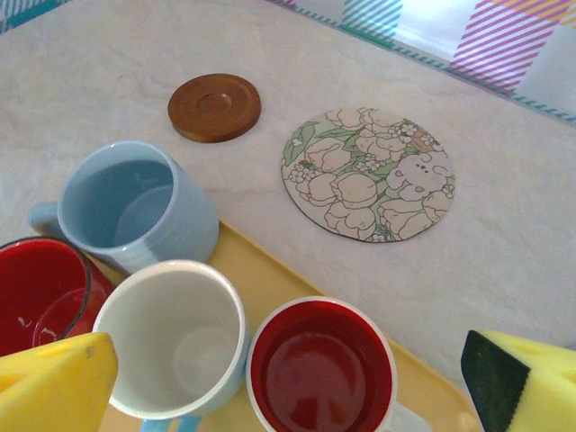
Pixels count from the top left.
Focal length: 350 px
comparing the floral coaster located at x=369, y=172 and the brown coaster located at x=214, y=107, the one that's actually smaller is the brown coaster.
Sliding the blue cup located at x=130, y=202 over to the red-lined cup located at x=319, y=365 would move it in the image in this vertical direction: down.
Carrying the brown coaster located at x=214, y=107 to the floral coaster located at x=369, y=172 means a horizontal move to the right in the frame.
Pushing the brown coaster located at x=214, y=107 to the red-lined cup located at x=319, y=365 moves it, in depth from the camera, closer
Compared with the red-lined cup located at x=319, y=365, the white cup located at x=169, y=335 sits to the left in the photo.
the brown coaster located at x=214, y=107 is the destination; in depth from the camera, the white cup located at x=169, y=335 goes farther
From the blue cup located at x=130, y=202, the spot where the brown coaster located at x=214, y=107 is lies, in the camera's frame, 62 millimetres right, 117 millimetres up and 88 millimetres forward.
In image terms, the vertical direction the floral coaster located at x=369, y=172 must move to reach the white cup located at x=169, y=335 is down.
